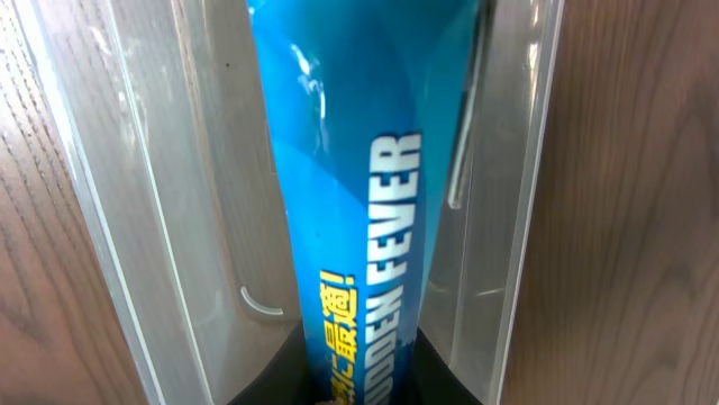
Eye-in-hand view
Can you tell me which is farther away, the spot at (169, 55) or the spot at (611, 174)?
The spot at (611, 174)
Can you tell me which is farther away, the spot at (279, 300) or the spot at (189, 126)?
The spot at (279, 300)
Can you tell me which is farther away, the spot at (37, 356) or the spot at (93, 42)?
The spot at (37, 356)
